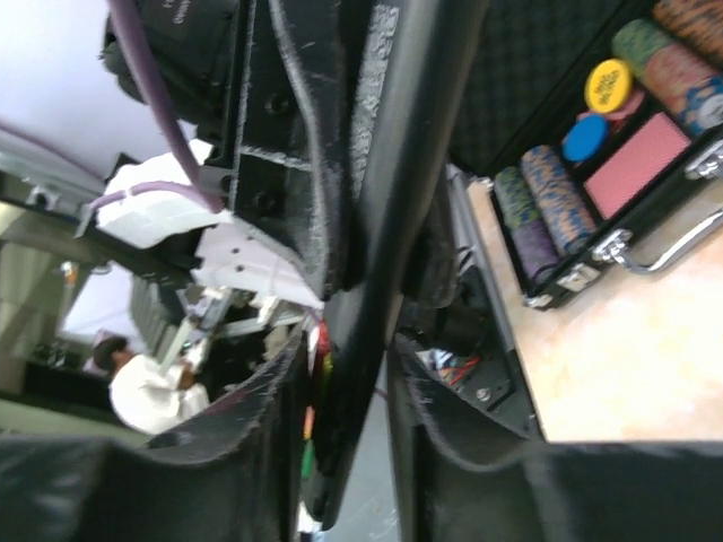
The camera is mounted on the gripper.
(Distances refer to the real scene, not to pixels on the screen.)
**Measure the straight-line distance from the spot at pixel [580, 482] to the spot at pixel [7, 373].**
About 515.0 cm.

**In this picture, how far from the camera is the spot at pixel [227, 178]?**
It's 16.4 cm away.

**Camera distance of the spot at pixel [247, 123]?**
It's roughly 14.9 cm from the lens.

**depth from camera for the spot at pixel [7, 373]**
That's 410.5 cm.

